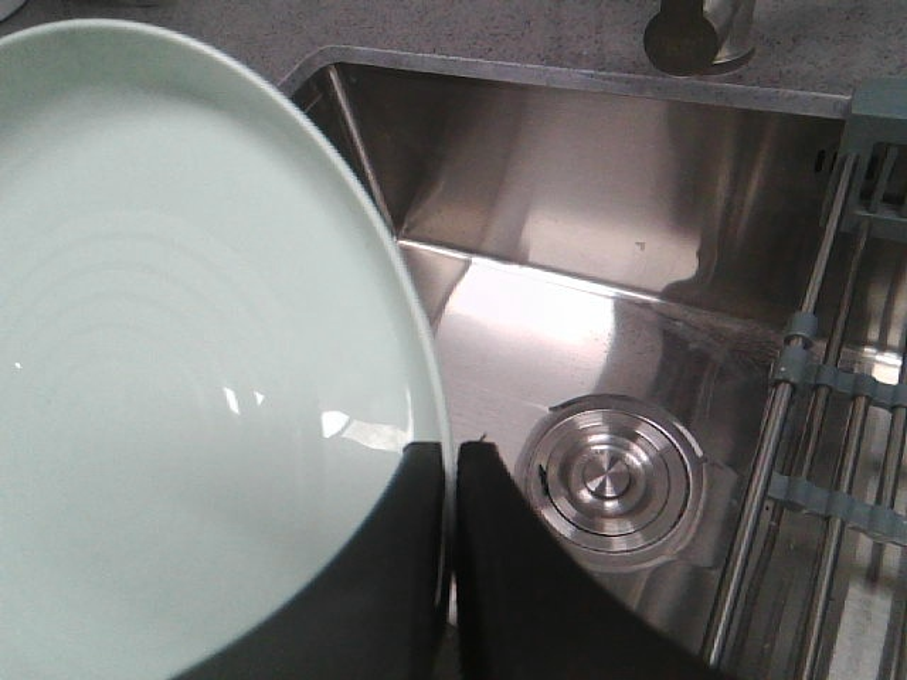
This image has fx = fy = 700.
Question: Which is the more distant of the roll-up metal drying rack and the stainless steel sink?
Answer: The stainless steel sink.

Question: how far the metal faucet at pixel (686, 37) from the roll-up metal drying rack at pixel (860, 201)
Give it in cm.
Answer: Approx. 14.9 cm.

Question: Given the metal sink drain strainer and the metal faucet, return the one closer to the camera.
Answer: The metal faucet.

